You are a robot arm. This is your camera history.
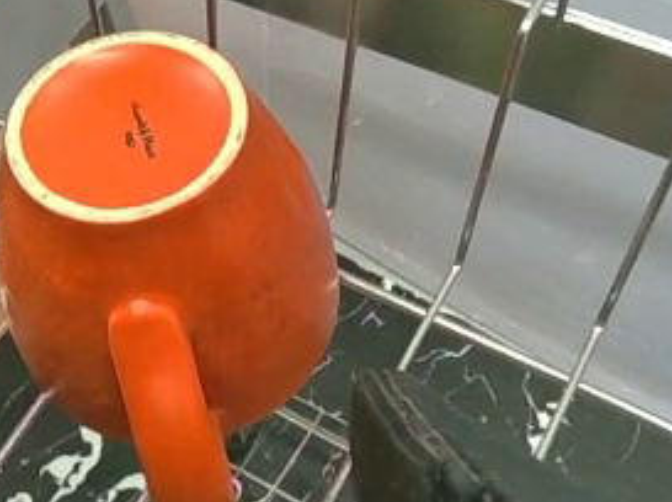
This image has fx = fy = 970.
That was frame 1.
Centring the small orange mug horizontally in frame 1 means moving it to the right.
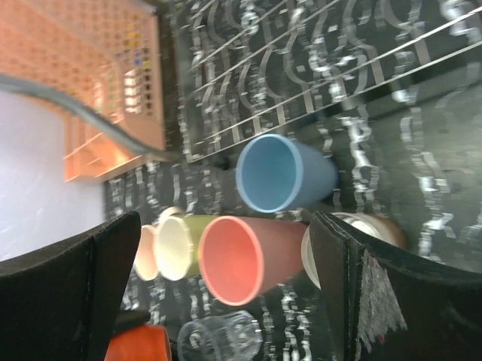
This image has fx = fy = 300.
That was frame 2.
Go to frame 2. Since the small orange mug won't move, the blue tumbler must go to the left in the image to meet it.
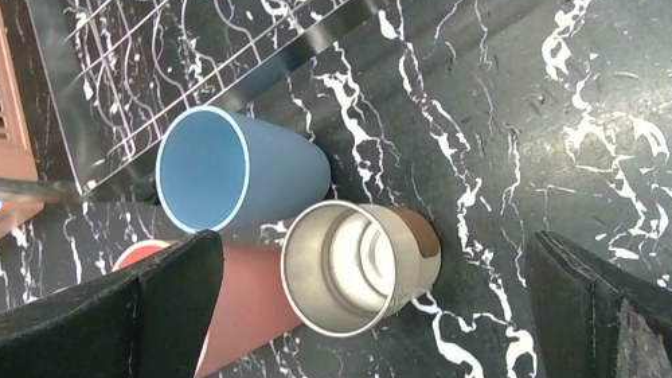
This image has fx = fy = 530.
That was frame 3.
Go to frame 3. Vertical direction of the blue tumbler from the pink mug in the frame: up
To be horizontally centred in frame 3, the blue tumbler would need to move right.
